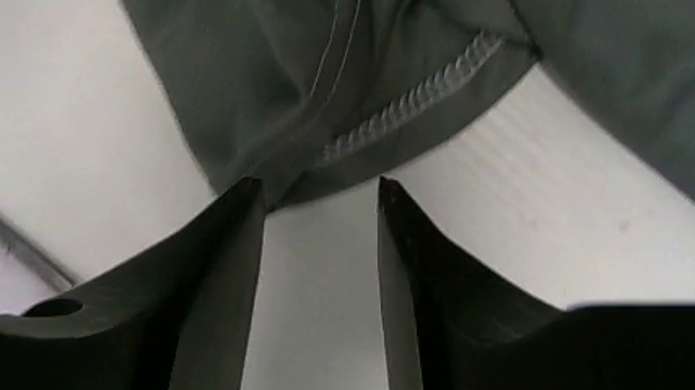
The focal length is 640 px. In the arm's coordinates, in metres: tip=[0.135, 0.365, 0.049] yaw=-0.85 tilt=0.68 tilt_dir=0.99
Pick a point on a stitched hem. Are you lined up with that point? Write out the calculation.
Stitched hem: pixel (410, 103)
Spot straight below the gripper: (346, 160)
Gap right in the image ≈ 0.017 m
Gap up in the image ≈ 0.017 m
Image right, in the arm's axes = (cos(yaw), sin(yaw)) = (cos(-0.85), sin(-0.85)) = (0.660, -0.751)
Image up, in the arm's axes = (-sin(yaw), cos(yaw)) = (0.751, 0.660)
Move = gap right × image right + gap up × image up = 0.017 × (0.660, -0.751) + 0.017 × (0.751, 0.660) = (0.024, -0.002) m
Goal = tip + move = (0.135, 0.365) + (0.024, -0.002) = (0.159, 0.363) m
Distance to move = √(0.024² + (-0.002)²) = 0.024 m
Lined up (within 0.02 m)? 0.024 ≥ 0.02, so no
